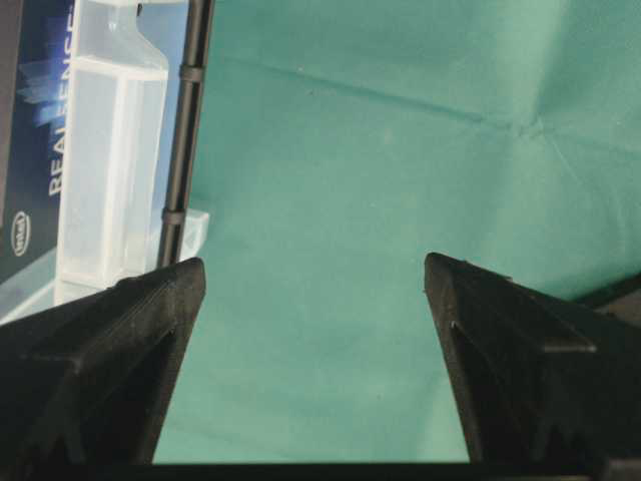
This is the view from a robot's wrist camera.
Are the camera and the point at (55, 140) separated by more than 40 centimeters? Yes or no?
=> no
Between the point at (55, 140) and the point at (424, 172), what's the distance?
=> 19.0 centimeters
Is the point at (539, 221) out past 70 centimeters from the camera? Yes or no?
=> no
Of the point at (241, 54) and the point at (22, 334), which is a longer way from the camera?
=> the point at (241, 54)
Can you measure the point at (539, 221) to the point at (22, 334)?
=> 31.1 centimeters
